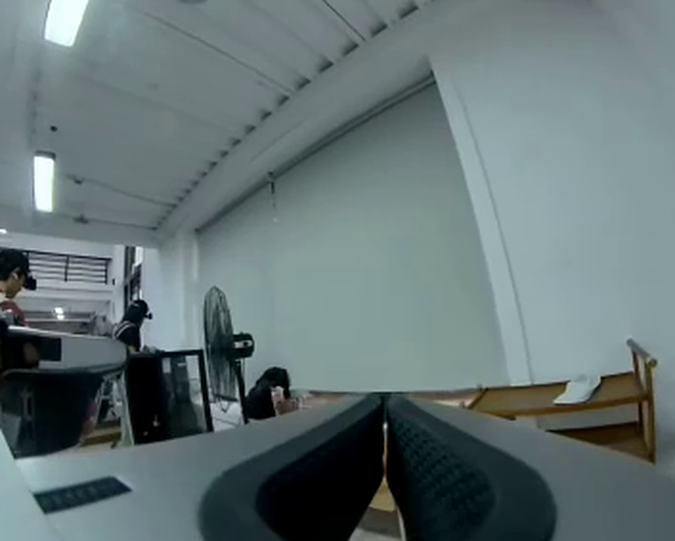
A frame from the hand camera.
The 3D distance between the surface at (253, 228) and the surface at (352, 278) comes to 4.5 feet.
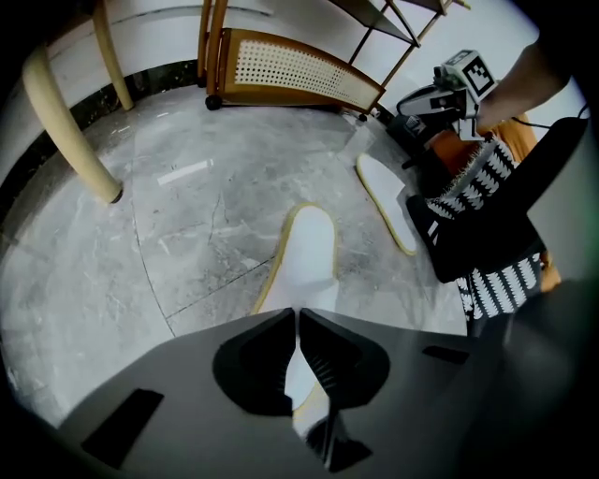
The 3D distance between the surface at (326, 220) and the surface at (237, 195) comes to 0.5 feet.
